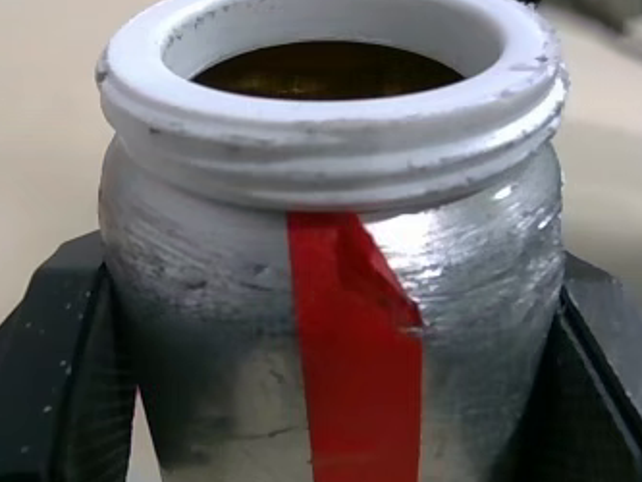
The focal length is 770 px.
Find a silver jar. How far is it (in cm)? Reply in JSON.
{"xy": [336, 265], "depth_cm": 6.0}
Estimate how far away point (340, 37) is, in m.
0.084
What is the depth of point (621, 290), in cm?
7.4
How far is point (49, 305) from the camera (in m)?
0.075
